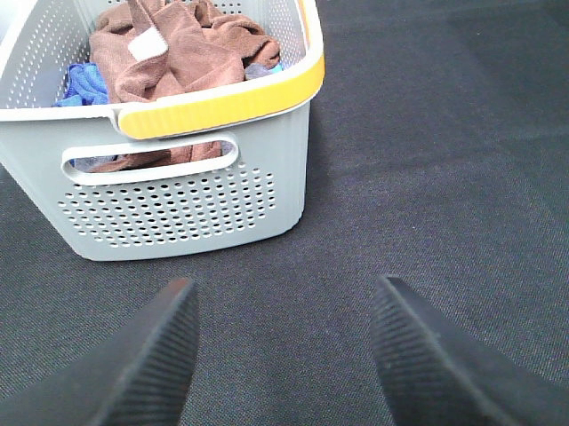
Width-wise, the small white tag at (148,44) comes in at 3.5 centimetres.
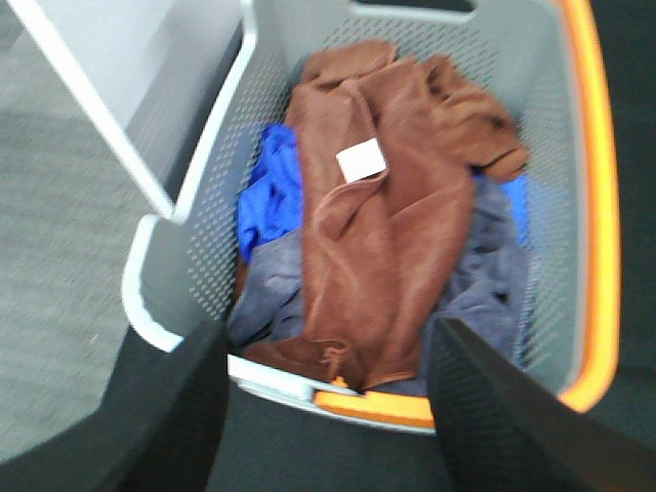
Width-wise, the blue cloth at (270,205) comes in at 5.3 centimetres.
